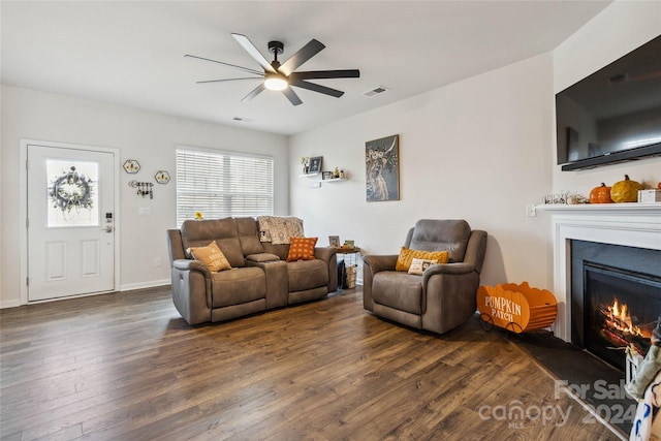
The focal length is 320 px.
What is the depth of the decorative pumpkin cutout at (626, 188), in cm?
206.1
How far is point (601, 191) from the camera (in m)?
2.246
